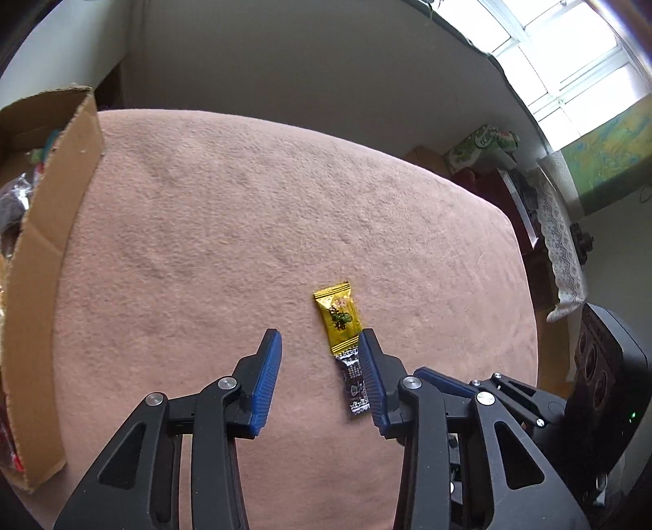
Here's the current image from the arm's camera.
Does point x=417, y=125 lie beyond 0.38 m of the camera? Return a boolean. true
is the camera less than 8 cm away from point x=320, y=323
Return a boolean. false
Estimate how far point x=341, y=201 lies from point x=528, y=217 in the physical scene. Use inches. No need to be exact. It's about 37 in.
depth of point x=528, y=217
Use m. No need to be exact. I'd estimate 0.72 m.
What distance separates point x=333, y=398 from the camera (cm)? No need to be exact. It's 16 cm away.
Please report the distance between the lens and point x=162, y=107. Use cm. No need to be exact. About 48 cm from the camera.
